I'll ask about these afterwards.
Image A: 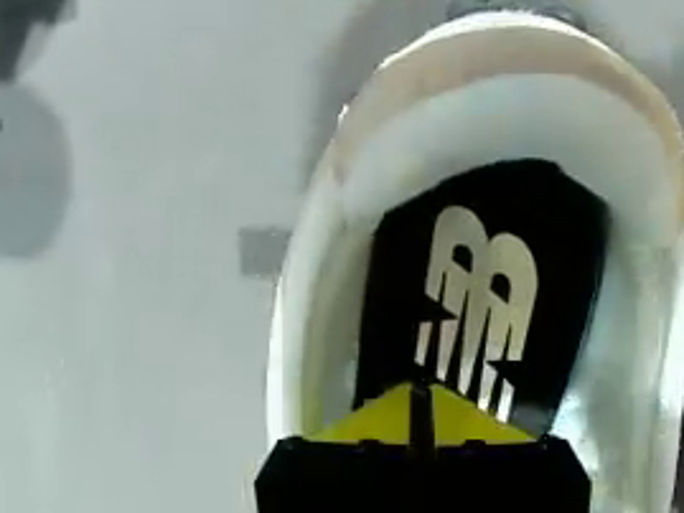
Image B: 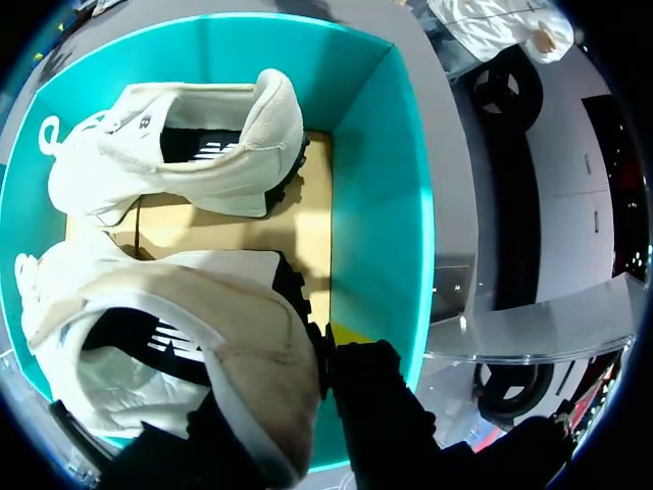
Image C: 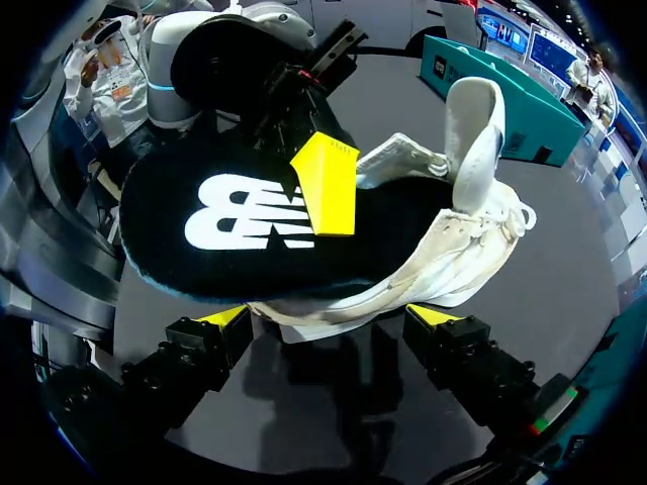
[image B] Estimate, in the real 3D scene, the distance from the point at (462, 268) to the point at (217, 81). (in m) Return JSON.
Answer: {"result_m": 0.407}
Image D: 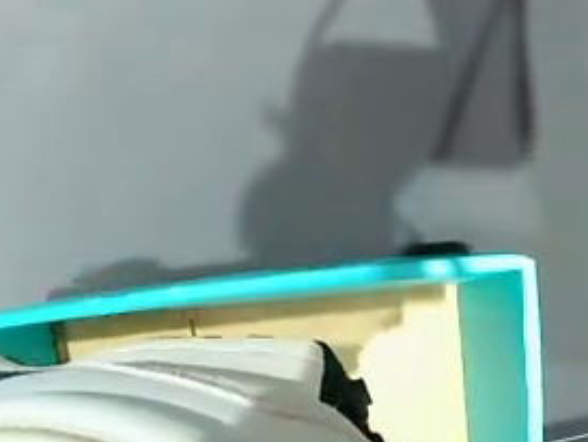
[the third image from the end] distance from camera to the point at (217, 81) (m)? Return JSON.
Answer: {"result_m": 0.130}
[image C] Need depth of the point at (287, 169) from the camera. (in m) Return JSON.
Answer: {"result_m": 0.086}
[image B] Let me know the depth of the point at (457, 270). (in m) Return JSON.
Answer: {"result_m": 0.294}
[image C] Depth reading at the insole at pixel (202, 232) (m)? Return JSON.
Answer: {"result_m": 0.052}
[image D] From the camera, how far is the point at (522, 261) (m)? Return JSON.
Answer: {"result_m": 0.205}
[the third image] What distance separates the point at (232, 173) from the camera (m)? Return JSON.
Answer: {"result_m": 0.066}
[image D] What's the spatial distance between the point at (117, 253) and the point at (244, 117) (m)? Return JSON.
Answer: {"result_m": 0.153}
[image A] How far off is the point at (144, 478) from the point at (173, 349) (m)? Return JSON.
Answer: {"result_m": 0.070}
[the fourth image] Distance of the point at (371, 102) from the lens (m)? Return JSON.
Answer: {"result_m": 0.361}
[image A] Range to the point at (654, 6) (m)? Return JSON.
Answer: {"result_m": 0.144}
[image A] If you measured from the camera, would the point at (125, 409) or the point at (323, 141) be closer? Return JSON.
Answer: {"result": "point at (323, 141)"}
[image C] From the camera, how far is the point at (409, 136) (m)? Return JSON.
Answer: {"result_m": 0.296}
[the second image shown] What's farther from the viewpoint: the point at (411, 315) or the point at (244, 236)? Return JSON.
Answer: {"result": "point at (244, 236)"}
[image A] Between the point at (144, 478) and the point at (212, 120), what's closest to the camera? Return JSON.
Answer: {"result": "point at (212, 120)"}
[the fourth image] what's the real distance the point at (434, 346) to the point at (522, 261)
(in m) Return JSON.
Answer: {"result_m": 0.152}
